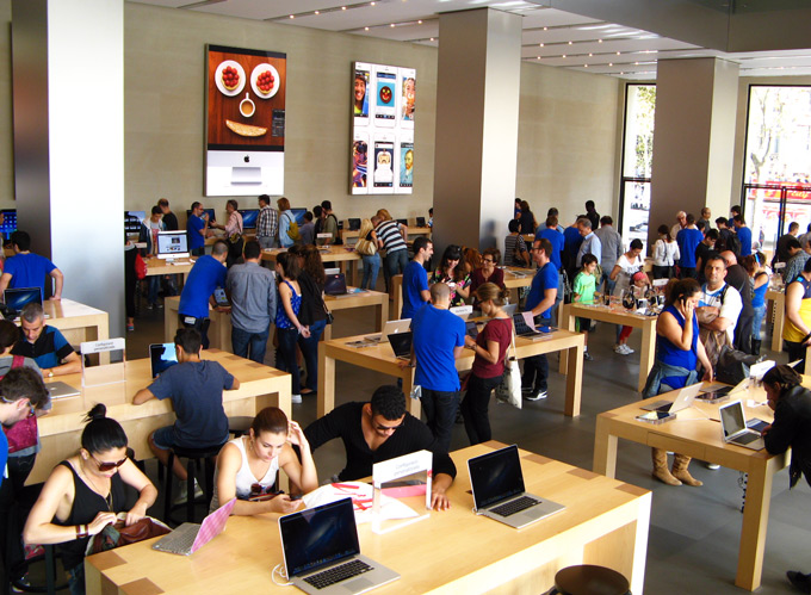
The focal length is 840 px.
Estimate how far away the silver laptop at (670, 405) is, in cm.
522.3
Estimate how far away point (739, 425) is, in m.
4.82
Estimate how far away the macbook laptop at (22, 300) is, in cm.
672.7
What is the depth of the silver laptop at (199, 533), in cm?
313.3
